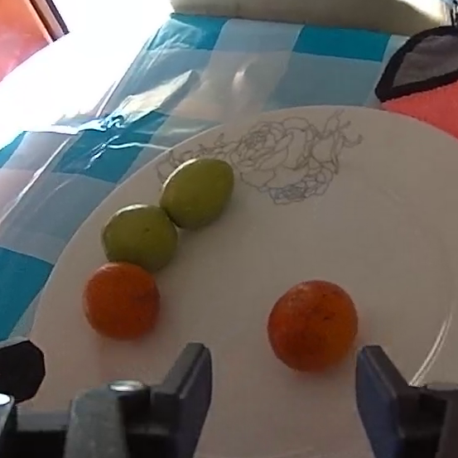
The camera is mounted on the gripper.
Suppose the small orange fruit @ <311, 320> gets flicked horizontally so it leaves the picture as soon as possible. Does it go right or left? Right
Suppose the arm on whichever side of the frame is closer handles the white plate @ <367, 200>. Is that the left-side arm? No
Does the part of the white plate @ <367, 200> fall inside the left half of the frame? No
